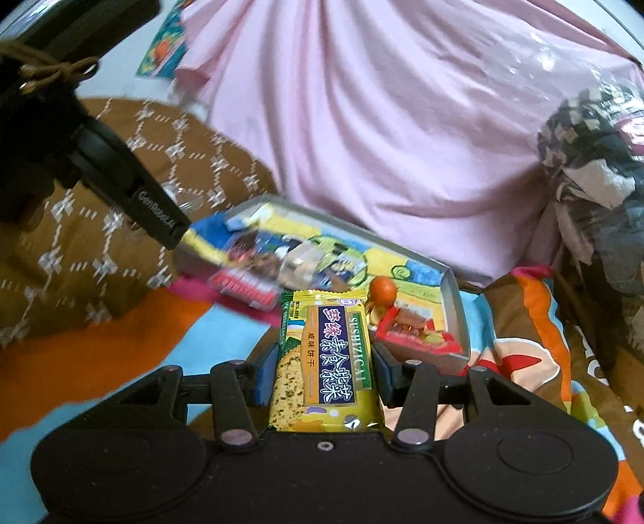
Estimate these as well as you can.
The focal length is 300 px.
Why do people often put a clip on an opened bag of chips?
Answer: A clip keeps air and moisture out so the chips stay crisp longer.
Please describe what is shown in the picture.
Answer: A black gripper is at a yellow snack packet in front of a tray of small items, surrounded by colorful patterned cloths and a draped pink cloth.
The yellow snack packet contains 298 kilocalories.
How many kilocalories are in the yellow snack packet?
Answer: The yellow snack packet contains 298 kilocalories.
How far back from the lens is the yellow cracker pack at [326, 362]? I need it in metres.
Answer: 0.126
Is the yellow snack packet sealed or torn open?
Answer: The yellow snack packet looks sealed.
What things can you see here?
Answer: I can see a black gripper, a yellow snack packet, a tray with small wrapped items and an orange ball-like object, a pink cloth, patterned fabrics, and a plastic bag with fabric in it.
